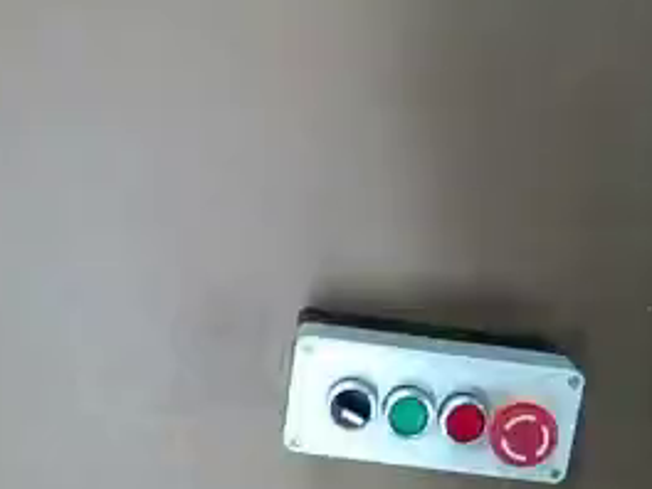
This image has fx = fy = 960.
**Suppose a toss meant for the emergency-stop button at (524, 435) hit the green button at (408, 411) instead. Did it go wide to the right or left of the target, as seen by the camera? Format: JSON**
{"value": "left"}

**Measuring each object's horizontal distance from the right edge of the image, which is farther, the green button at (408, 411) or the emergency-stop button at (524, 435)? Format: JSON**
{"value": "the green button"}

